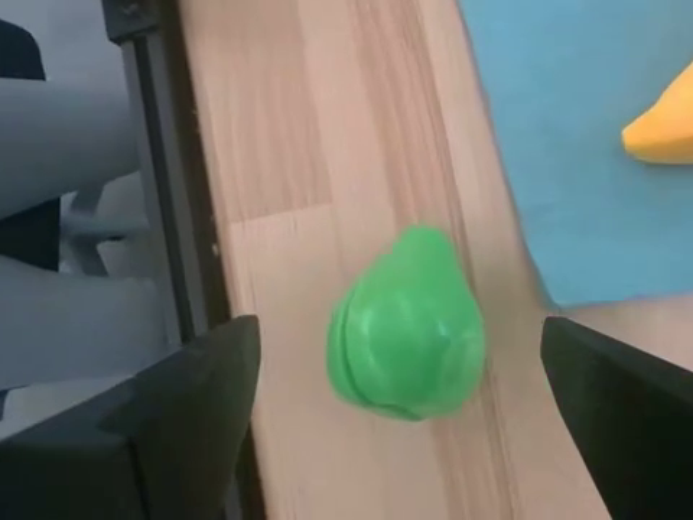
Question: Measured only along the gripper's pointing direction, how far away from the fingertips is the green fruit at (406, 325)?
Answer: Approx. 1.9 centimeters.

